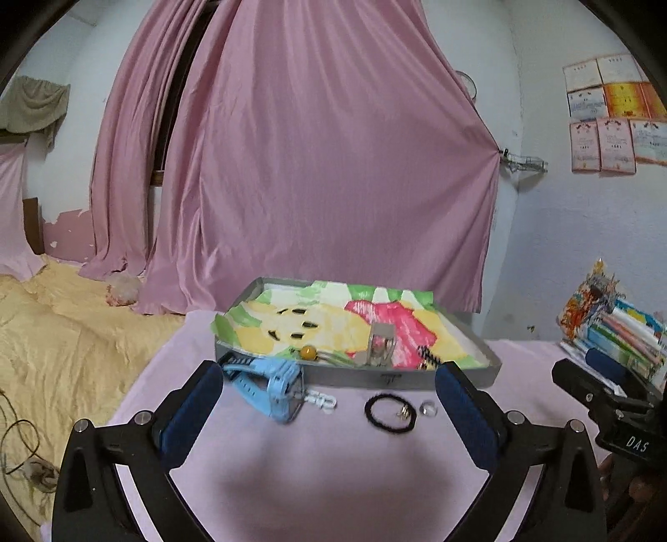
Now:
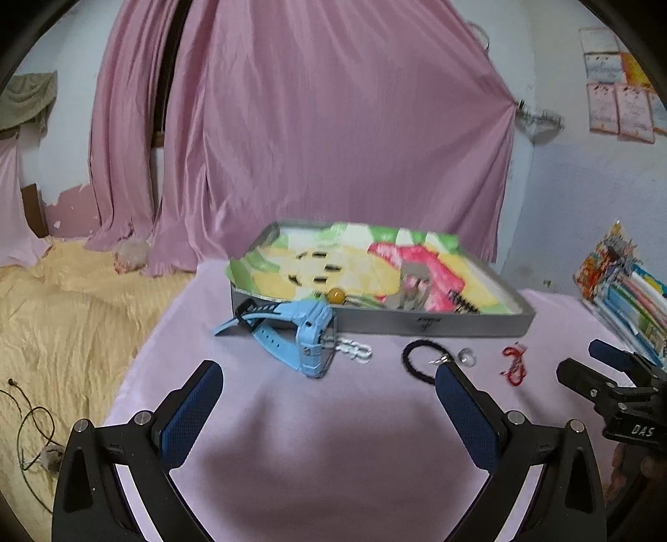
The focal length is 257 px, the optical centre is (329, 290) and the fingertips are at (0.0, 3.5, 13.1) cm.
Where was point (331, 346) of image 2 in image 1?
[300, 397]
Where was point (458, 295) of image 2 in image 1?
[427, 350]
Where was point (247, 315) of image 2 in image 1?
[227, 366]
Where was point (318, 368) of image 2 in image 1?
[286, 415]
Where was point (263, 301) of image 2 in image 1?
[241, 355]
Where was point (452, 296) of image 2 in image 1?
[421, 352]
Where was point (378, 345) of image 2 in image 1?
[343, 397]
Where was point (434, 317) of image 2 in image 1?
[396, 373]
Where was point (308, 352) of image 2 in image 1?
[277, 402]
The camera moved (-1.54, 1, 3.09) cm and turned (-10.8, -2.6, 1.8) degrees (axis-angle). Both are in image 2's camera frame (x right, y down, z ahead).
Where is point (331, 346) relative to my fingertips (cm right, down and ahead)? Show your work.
Same point in image 1: (300, 397)
Lens distortion: too large to triangulate
Depth by eye: about 19.6 cm
Right of the camera = (x - centre x) * depth / focal length = (331 - 329) * 19.6 / 257 = 0.2 cm
Down from the camera = (y - centre y) * depth / focal length = (346 - 290) * 19.6 / 257 = 4.3 cm
Offset = (right, down, depth) - fingertips = (0.2, 4.3, 19.6) - (0.0, 3.5, 13.1) = (0.2, 0.8, 6.5) cm
Would the fingertips close on that exact spot? no
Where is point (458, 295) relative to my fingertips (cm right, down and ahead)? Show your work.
Same point in image 1: (427, 350)
Lens distortion: too large to triangulate
Depth by eye: about 30.3 cm
Right of the camera: about 16.7 cm
Down from the camera: about 0.6 cm
Offset = (right, down, depth) - fingertips = (16.7, 0.6, 30.3) - (0.0, 3.5, 13.1) = (16.7, -2.9, 17.2) cm
Would the fingertips close on that exact spot? no
